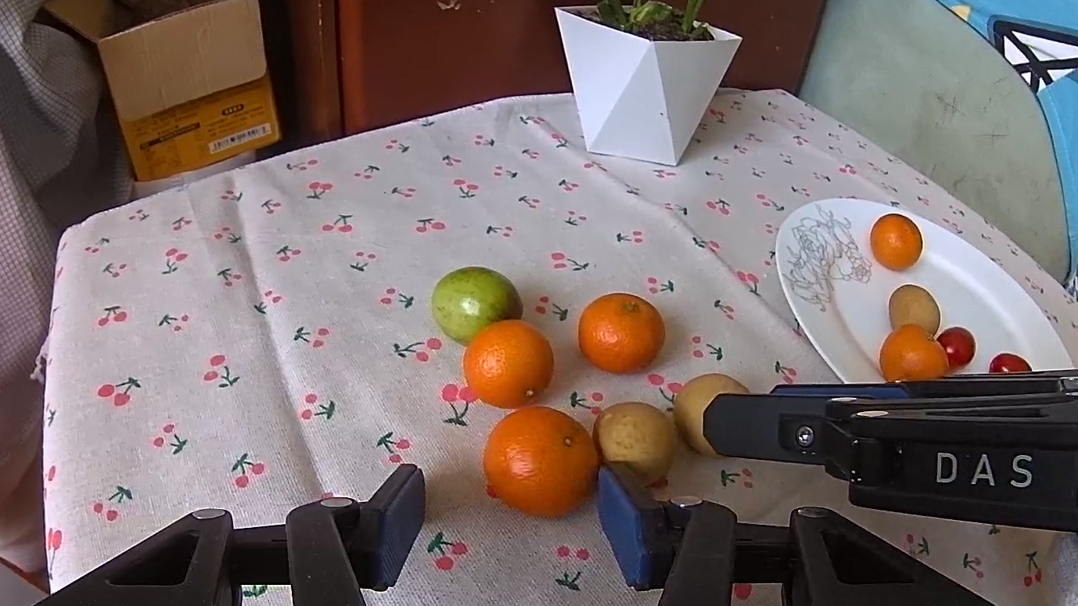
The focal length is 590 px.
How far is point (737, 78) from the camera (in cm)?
45.3
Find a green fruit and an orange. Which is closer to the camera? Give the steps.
Green fruit: pixel (471, 299), depth ≈ 20.1 cm
Orange: pixel (540, 460), depth ≈ 15.5 cm
Compare the depths: 15.5 < 20.1
Answer: orange
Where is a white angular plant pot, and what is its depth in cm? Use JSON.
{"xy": [645, 94], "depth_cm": 30.3}
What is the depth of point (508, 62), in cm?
34.8
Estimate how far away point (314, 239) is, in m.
0.258
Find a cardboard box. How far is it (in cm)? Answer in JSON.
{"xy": [188, 73], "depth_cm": 34.8}
